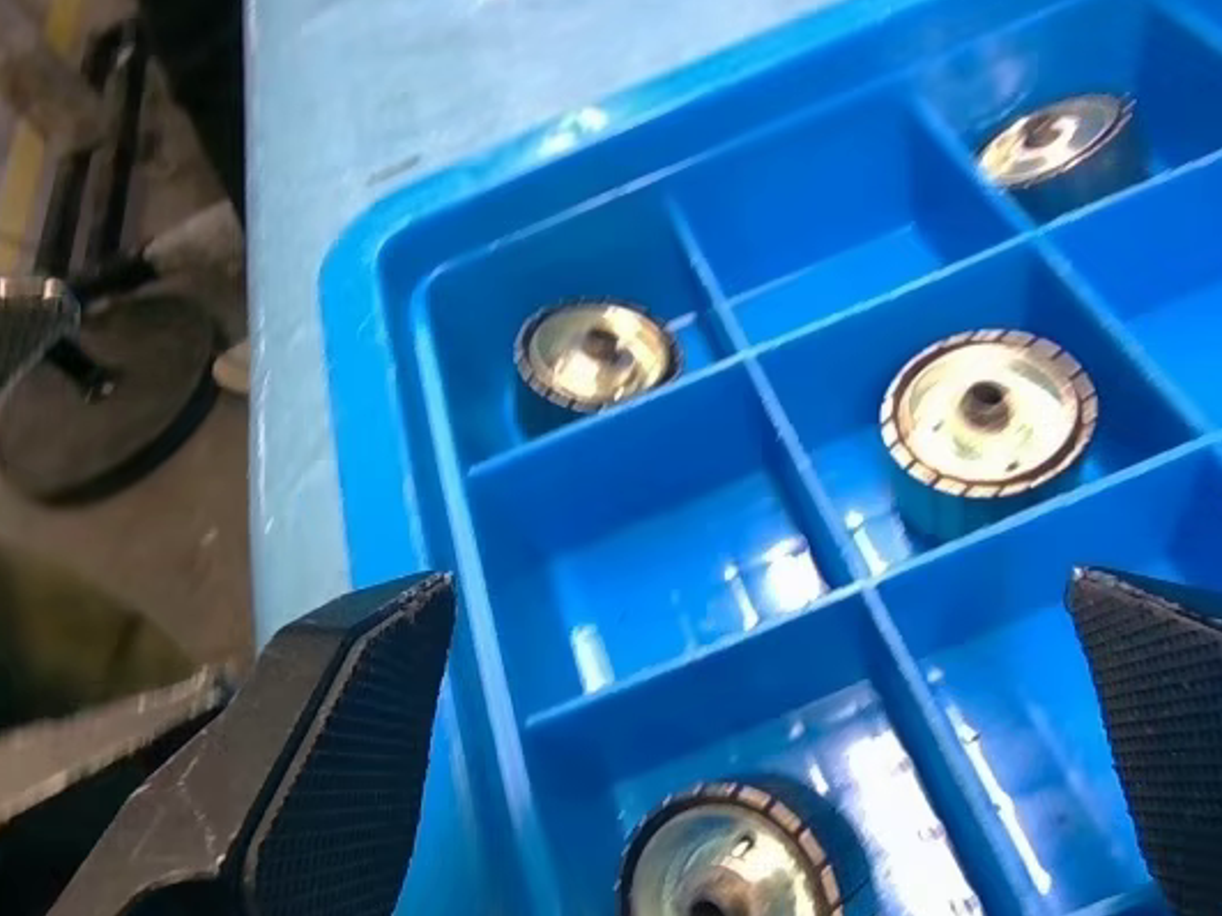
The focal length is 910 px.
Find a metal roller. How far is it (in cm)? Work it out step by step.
Position in the image: (988, 417)
Edges: (893, 461), (1089, 381)
Span in pixels = sqrt((1089 - 893)^2 + (461 - 381)^2) = 212 px
Physical span: about 3.6 cm
Depth = focal length * physical span / span in pixels = 910 * 3.6 / 212 = 15.5 cm
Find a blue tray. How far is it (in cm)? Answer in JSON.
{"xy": [703, 590], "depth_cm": 17.9}
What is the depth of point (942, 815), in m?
0.144
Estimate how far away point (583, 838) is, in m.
0.142
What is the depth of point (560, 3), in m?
0.333
